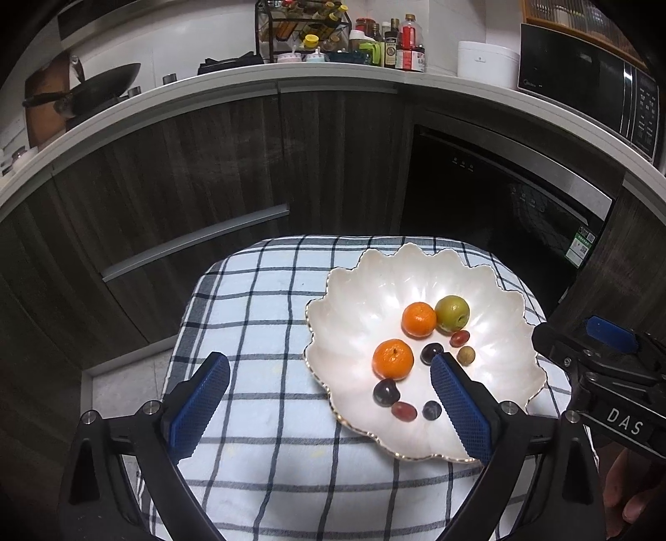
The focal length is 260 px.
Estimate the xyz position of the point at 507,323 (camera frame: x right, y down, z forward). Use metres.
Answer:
(0.234, 0.053, 0.276)

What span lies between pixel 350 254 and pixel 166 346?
0.765 metres

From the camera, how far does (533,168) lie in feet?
1.227

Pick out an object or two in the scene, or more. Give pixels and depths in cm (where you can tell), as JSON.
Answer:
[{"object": "wok", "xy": [96, 89]}, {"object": "white scalloped dish", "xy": [354, 291], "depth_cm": 32.6}, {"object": "green fruit", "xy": [452, 313], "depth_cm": 28.9}, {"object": "checked cloth", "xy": [258, 299], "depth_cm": 36.2}, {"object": "microwave", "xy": [590, 82]}, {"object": "built-in appliance", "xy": [491, 200], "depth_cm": 51.8}]

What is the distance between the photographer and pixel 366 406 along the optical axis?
23.9 cm

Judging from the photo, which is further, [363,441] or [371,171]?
[371,171]

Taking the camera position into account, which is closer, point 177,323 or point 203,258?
point 203,258

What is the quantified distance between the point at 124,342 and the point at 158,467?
0.917 metres

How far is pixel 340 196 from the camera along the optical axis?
0.749 meters

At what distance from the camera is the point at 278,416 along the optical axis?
24.5 centimetres

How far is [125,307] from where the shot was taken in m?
0.595

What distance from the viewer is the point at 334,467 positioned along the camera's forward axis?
206 mm

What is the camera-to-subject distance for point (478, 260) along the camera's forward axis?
0.423 m

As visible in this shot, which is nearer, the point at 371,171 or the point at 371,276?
the point at 371,276

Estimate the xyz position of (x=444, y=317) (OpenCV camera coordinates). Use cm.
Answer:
(14.2, 4.3, 29.5)

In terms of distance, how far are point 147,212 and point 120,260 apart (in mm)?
161

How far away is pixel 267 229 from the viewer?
0.703 m

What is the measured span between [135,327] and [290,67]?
2.844 feet
